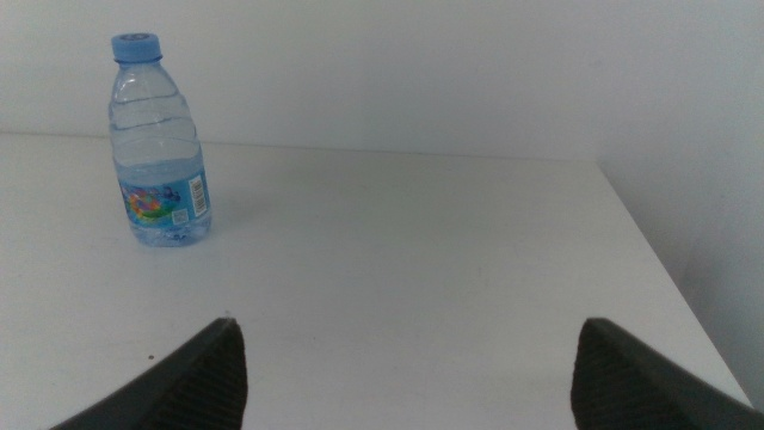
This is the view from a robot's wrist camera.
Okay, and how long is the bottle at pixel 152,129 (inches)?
6.4 inches
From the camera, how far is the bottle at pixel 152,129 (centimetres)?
39.8 centimetres
